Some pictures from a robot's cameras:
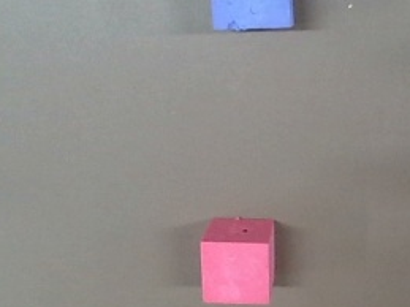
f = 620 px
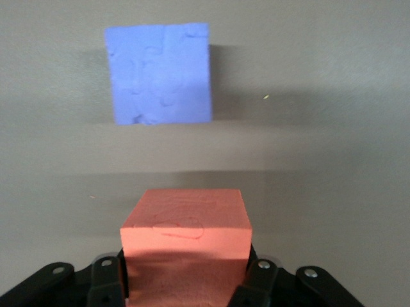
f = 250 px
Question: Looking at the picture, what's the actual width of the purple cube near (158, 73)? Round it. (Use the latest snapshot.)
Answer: 0.06 m.

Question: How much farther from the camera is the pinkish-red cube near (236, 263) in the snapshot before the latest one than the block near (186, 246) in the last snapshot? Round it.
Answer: 0.42 m.

